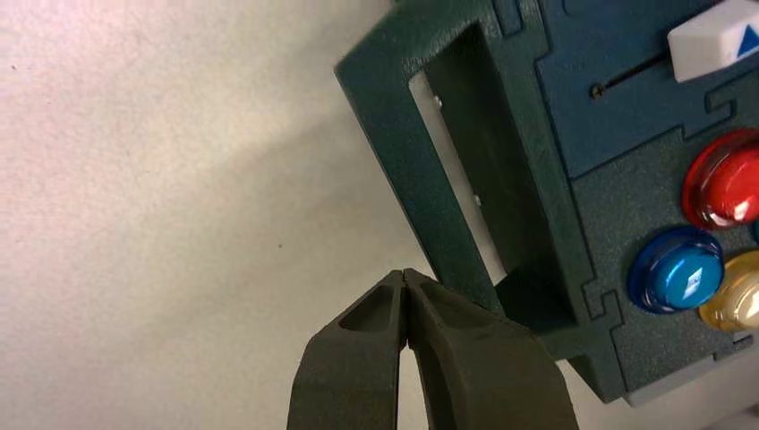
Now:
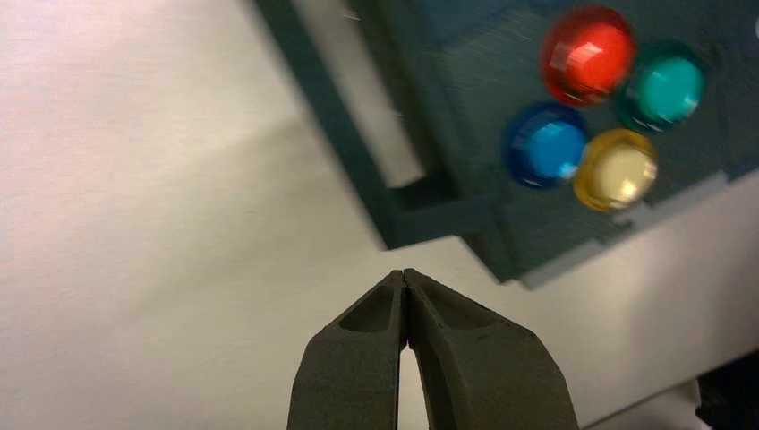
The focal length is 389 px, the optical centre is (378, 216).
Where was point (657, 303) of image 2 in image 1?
hidden
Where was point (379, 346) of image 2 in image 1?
on the gripper
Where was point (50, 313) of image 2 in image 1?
[54, 367]
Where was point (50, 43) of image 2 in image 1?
[25, 72]
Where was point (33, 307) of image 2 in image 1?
[35, 363]
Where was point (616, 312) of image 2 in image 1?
hidden
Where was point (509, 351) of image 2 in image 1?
on the gripper
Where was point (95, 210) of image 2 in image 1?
[92, 254]
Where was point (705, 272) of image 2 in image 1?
out of view
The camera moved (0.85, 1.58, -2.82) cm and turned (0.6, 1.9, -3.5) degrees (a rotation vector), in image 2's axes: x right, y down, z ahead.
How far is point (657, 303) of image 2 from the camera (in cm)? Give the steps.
Match in image 1: hidden, so can't triangulate
Depth ≈ 31.1 cm
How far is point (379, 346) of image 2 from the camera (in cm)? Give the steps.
Match in image 1: it moves with the camera, so can't triangulate
Depth ≈ 8.1 cm
